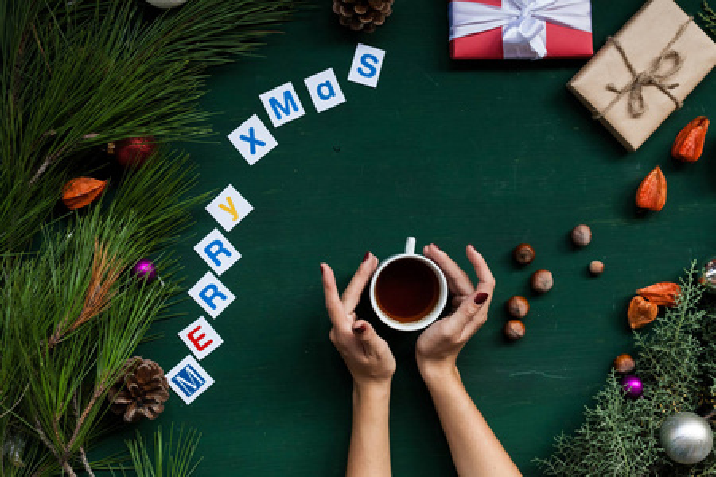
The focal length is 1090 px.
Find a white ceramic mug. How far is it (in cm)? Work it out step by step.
Pixel: (431, 310)
Opposite edges: (411, 237), (411, 329)
Size in the image = 329 - 237 = 92 px
Actual size ≈ 9.7 cm
Depth = focal length * actual size / size in the image = 1090 * 9.7 / 92 = 114.9 cm
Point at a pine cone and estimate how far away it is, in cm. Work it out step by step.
Pixel: (139, 390)
Opposite edges: (126, 422), (153, 361)
Size in the image = sqrt((153 - 126)^2 + (422 - 361)^2) = 67 px
Actual size ≈ 6.8 cm
Depth = focal length * actual size / size in the image = 1090 * 6.8 / 67 = 110.6 cm
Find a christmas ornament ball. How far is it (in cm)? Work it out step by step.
Pixel: (686, 438)
Opposite edges: (665, 420), (707, 455)
Size in the image = sqrt((707 - 665)^2 + (455 - 420)^2) = 55 px
Actual size ≈ 5.6 cm
Depth = focal length * actual size / size in the image = 1090 * 5.6 / 55 = 111.0 cm
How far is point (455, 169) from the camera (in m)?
1.204
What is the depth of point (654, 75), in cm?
119.0
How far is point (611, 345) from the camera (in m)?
1.214
